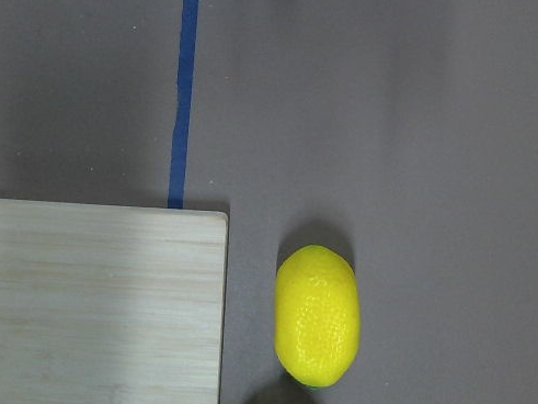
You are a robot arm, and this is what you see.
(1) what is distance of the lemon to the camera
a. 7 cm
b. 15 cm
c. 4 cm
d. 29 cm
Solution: d. 29 cm
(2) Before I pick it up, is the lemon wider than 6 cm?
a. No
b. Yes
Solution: a. No
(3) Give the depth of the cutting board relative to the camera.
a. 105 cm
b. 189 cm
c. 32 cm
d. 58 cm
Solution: c. 32 cm
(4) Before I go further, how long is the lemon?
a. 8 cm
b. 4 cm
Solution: a. 8 cm
